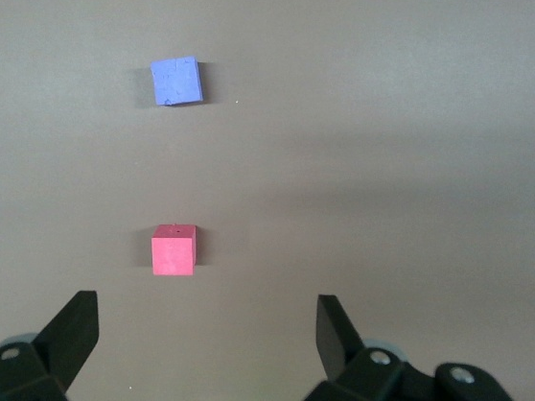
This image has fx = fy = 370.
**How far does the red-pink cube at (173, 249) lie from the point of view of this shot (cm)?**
55.1

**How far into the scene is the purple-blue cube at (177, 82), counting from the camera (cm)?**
50.3

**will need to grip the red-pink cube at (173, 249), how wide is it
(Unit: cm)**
6.7

